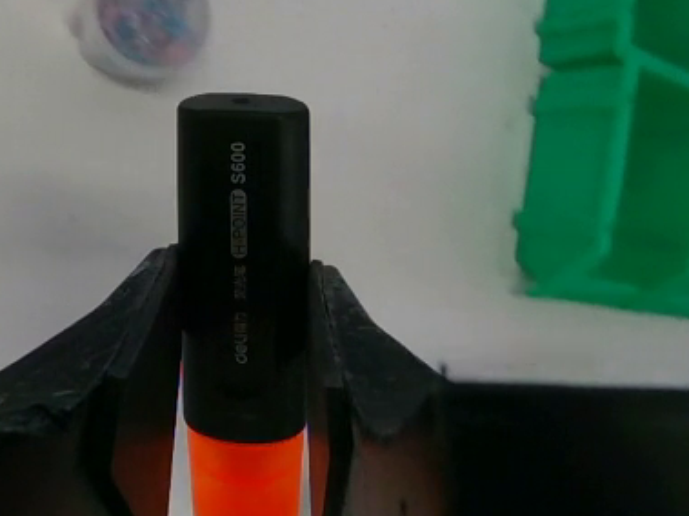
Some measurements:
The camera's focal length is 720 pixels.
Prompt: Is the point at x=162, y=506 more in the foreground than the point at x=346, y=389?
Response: no

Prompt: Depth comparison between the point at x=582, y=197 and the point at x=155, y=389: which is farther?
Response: point at x=582, y=197

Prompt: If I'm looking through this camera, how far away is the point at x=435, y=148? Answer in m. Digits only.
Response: 0.499

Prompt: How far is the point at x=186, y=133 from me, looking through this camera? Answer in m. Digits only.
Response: 0.125

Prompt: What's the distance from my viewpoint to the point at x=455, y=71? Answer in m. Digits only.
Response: 0.505

